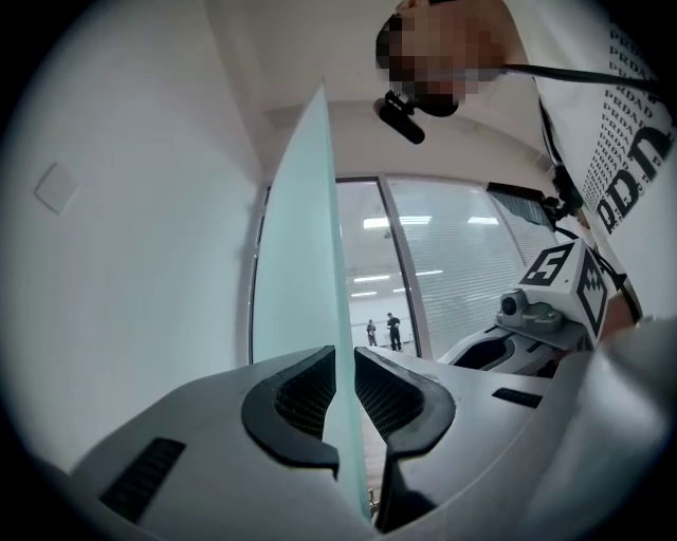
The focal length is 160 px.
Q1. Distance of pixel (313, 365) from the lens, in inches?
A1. 2.9 inches.

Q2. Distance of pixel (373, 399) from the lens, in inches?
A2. 2.9 inches.

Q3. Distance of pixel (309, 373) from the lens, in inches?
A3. 2.8 inches.

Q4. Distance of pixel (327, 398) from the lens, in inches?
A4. 3.3 inches.

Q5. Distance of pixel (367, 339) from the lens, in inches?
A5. 33.1 inches.

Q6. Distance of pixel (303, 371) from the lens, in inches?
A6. 2.6 inches.

